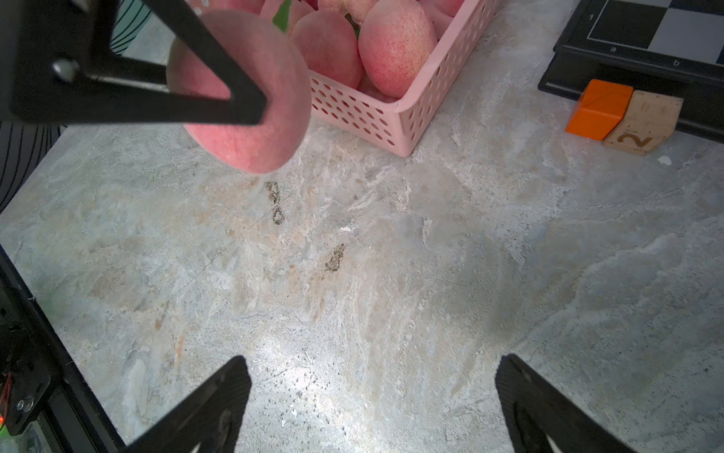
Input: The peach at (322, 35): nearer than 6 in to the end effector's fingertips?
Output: no
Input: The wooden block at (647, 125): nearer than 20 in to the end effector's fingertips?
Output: yes
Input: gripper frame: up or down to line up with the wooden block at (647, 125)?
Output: up
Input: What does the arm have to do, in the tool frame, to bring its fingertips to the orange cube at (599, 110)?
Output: right by 7.1 in, up by 2.9 in, forward by 6.0 in
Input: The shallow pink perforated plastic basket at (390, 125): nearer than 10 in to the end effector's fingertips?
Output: yes
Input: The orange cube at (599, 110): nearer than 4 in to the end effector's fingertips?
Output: no
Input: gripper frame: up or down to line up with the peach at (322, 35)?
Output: up
